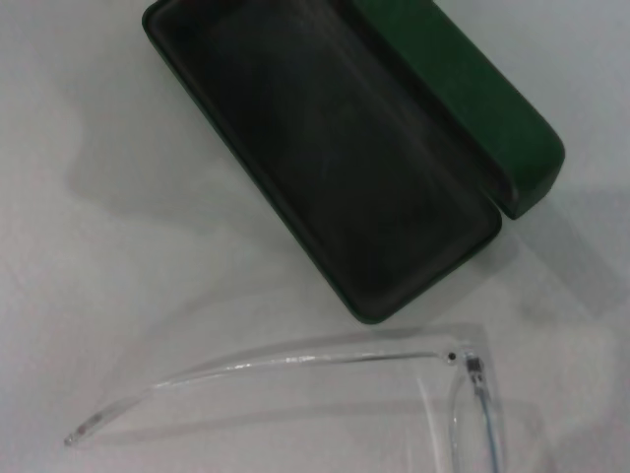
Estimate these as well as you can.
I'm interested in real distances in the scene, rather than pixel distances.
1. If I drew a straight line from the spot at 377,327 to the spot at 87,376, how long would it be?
113 millimetres.
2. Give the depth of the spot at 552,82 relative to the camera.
252 millimetres.
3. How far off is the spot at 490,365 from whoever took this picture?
225 millimetres.
